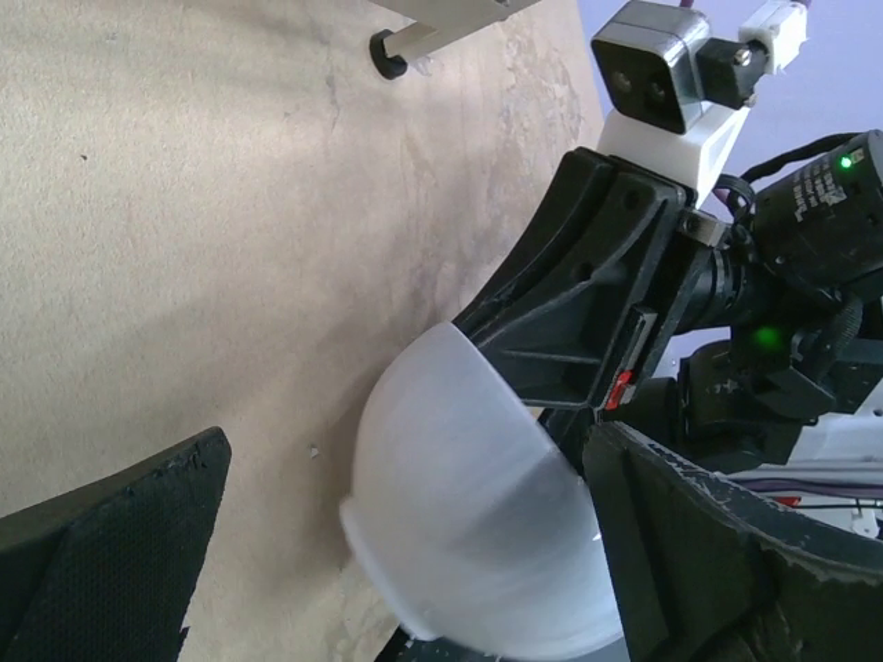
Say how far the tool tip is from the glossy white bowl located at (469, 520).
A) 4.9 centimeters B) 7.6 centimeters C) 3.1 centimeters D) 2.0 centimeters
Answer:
C) 3.1 centimeters
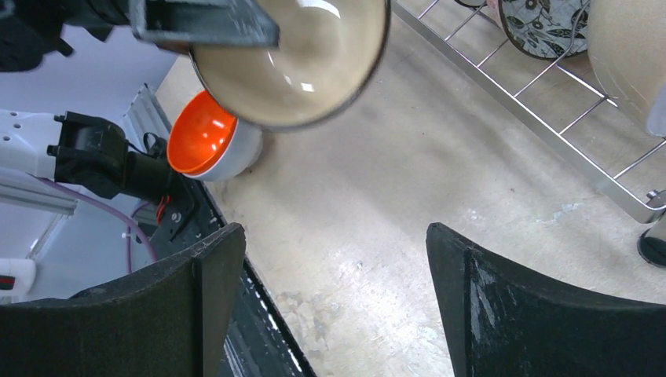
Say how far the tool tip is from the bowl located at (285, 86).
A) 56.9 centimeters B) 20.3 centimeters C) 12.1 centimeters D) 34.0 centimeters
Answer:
C) 12.1 centimeters
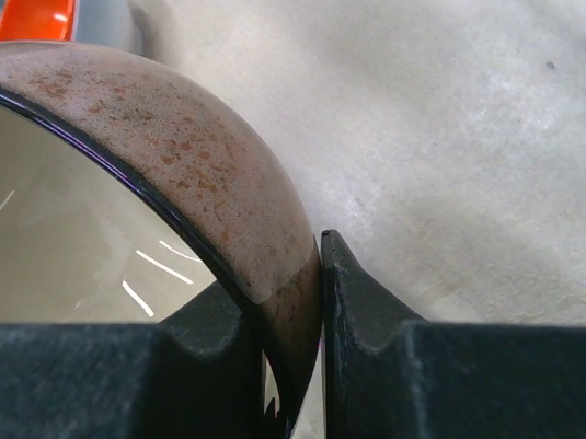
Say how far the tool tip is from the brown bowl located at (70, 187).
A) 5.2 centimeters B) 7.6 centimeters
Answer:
B) 7.6 centimeters
